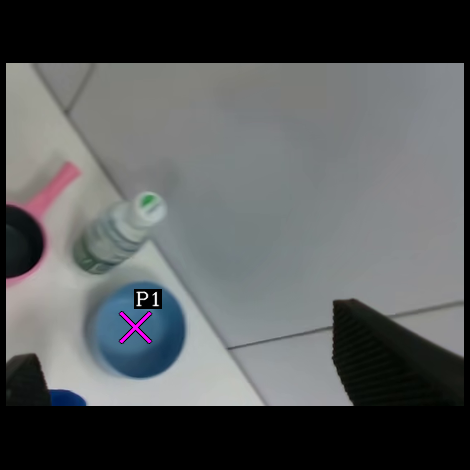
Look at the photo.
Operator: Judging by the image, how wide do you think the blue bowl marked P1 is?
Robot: Around 12.4cm across.
